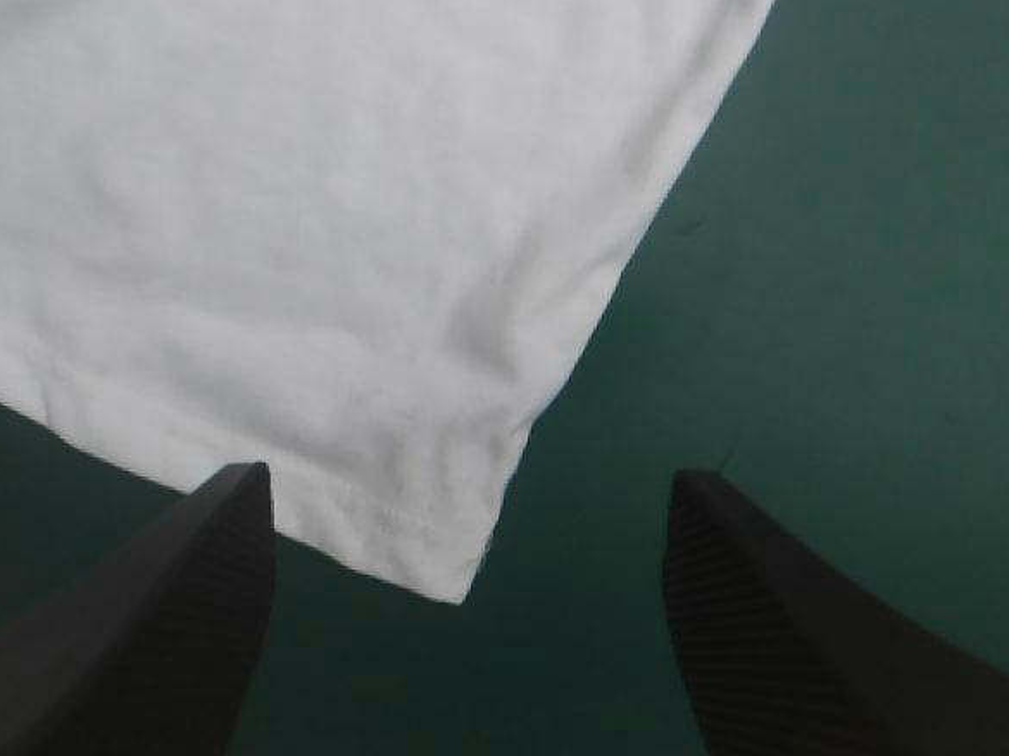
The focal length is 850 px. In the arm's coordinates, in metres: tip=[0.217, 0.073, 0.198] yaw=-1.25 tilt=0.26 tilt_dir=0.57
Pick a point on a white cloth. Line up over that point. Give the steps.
White cloth: at (299, 201)
Going straight down, the gripper lands at: (491, 371)
Error right in the image ≈ -0.055 m
Error up in the image ≈ 0.046 m
Image right, in the arm's axes = (cos(yaw), sin(yaw)) = (cos(-1.25), sin(-1.25)) = (0.315, -0.949)
Image up, in the arm's axes = (-sin(yaw), cos(yaw)) = (0.949, 0.315)
Move = error right · image right + error up · image up = -0.055 · (0.315, -0.949) + 0.046 · (0.949, 0.315) = (0.026, 0.067) m
Target = tip + move = (0.217, 0.073) + (0.026, 0.067) = (0.243, 0.140) m
Length of the move = √(0.026² + 0.067²) = 0.072 m
Lined up before moving (within 0.02 m)? 0.072 ≥ 0.02, so no
